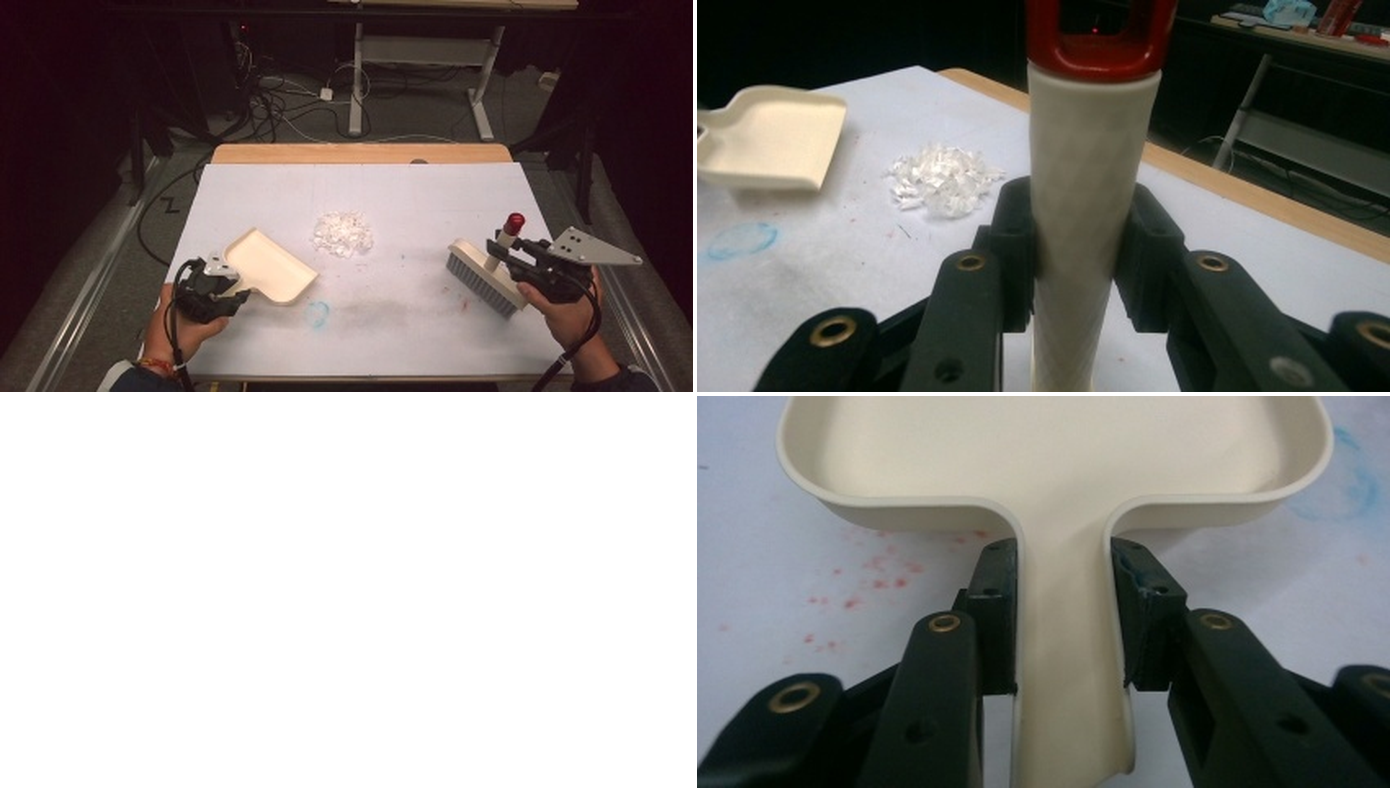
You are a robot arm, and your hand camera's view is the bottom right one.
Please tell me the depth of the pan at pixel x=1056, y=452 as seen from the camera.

about 0.121 meters

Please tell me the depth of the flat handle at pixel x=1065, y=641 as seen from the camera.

about 0.095 meters

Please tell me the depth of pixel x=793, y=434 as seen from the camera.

about 0.103 meters

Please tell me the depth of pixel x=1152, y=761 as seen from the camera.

about 0.138 meters

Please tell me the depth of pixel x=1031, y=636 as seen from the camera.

about 0.095 meters

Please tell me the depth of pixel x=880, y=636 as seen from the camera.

about 0.155 meters

